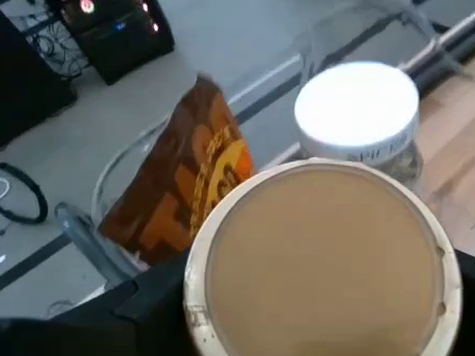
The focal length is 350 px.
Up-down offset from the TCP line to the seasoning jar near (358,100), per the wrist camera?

Up by 0.045 metres

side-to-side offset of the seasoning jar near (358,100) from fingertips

Right by 0.016 metres

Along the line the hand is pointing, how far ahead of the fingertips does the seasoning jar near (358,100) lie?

About 0.032 metres

